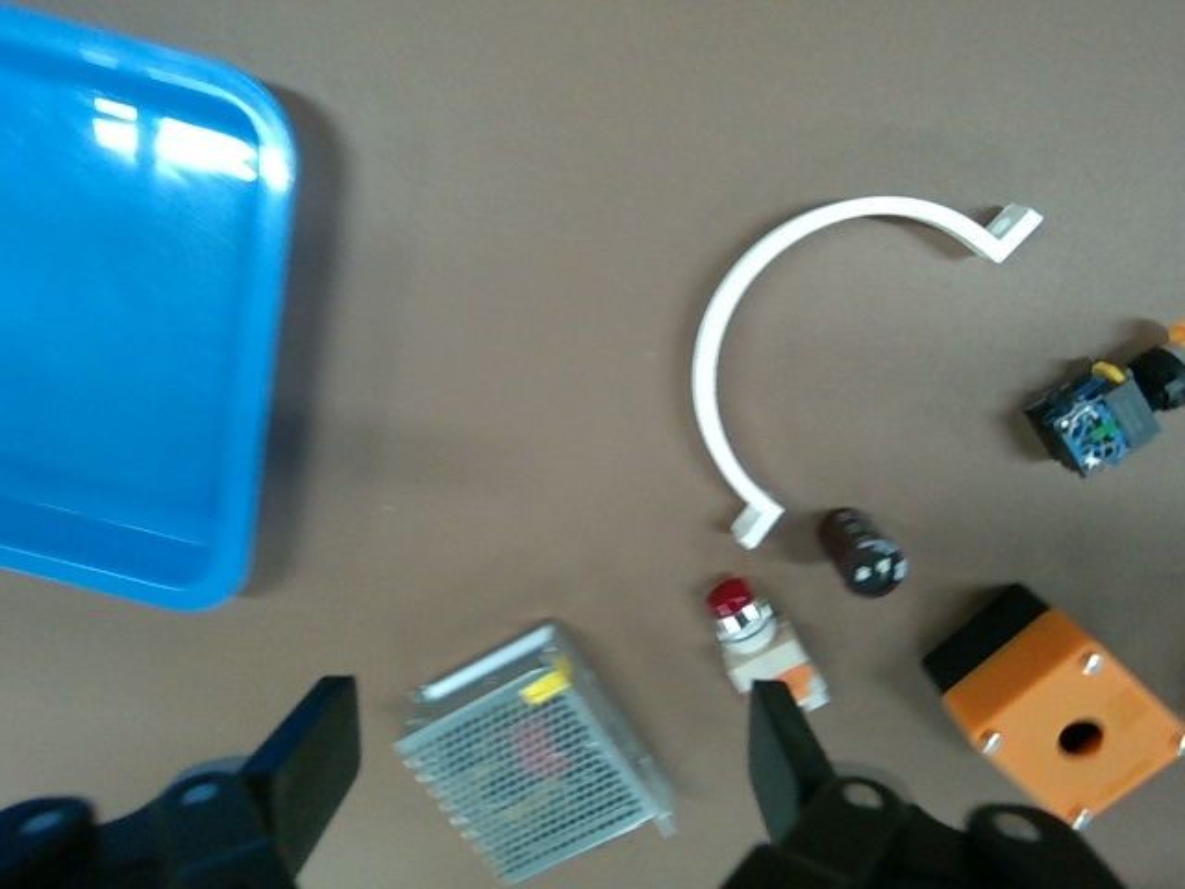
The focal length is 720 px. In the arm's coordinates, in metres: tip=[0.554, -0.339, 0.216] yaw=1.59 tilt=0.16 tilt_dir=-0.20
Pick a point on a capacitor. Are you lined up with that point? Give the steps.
Capacitor: at (871, 563)
Spot straight below the gripper: (592, 473)
Offset right in the picture: about 0.129 m
Offset up in the picture: about -0.031 m
Picture right, in the arm's axes = (cos(yaw), sin(yaw)) = (cos(1.59), sin(1.59)) = (-0.019, 1.000)
Picture up, in the arm's axes = (-sin(yaw), cos(yaw)) = (-1.000, -0.019)
Move = offset right * picture right + offset up * picture up = 0.129 * (-0.019, 1.000) + (-0.031) * (-1.000, -0.019) = (0.029, 0.130) m
New position = tip + move = (0.554, -0.339) + (0.029, 0.130) = (0.583, -0.209) m
Length of the move = sqrt(0.029^2 + 0.130^2) = 0.133 m
Lined up (within 0.02 m)? 0.133 >= 0.02, so no
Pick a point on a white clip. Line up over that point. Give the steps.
White clip: at (993, 241)
Spot straight below the gripper: (592, 473)
Offset right in the picture: about 0.179 m
Offset up in the picture: about 0.113 m
Picture right, in the arm's axes = (cos(yaw), sin(yaw)) = (cos(1.59), sin(1.59)) = (-0.019, 1.000)
Picture up, in the arm's axes = (-sin(yaw), cos(yaw)) = (-1.000, -0.019)
Move = offset right * picture right + offset up * picture up = 0.179 * (-0.019, 1.000) + 0.113 * (-1.000, -0.019) = (-0.116, 0.177) m
New position = tip + move = (0.554, -0.339) + (-0.116, 0.177) = (0.438, -0.162) m
Length of the move = sqrt((-0.116)^2 + 0.177^2) = 0.212 m
Already lined up (within 0.02 m)? 0.212 >= 0.02, so no
